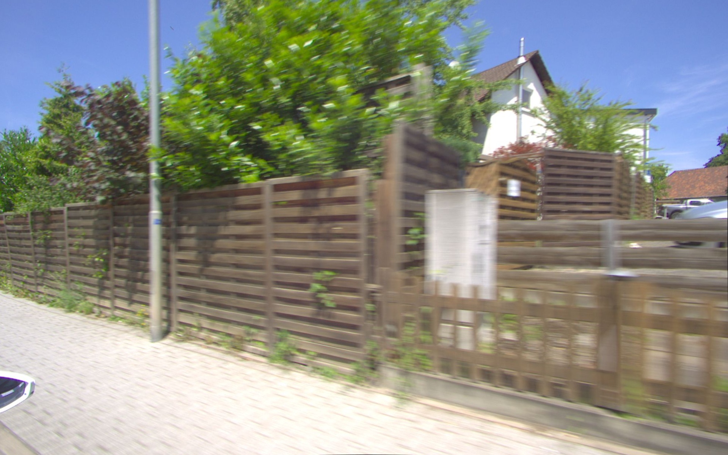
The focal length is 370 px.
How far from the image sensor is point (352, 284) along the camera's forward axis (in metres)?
3.34

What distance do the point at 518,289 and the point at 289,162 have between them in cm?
305

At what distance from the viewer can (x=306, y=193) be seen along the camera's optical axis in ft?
11.8

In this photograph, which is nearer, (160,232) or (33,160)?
(160,232)

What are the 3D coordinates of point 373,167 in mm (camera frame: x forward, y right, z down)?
(4385, 109, -754)

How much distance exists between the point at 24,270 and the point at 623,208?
13.6m

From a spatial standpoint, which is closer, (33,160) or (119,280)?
(119,280)

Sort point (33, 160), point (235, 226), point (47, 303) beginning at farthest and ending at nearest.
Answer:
1. point (33, 160)
2. point (47, 303)
3. point (235, 226)

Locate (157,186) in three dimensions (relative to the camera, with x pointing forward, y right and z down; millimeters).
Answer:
(4680, -2604, -576)

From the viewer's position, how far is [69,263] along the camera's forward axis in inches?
271

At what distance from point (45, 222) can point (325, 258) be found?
7.24 metres

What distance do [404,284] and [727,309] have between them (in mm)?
3363

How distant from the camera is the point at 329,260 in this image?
3496 millimetres

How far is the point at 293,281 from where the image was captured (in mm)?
3761

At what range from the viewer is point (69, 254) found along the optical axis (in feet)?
22.6

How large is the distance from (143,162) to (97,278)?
2.44m

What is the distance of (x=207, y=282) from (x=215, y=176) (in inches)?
49.5

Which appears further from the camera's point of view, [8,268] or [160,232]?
[8,268]

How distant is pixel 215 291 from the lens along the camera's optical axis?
14.6 feet

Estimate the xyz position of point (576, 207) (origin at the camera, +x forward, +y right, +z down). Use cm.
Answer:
(700, 399, -49)

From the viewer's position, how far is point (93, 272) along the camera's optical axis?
5996 mm

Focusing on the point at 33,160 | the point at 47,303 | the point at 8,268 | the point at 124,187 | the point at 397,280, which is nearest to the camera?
the point at 397,280

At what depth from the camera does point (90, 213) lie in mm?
6318
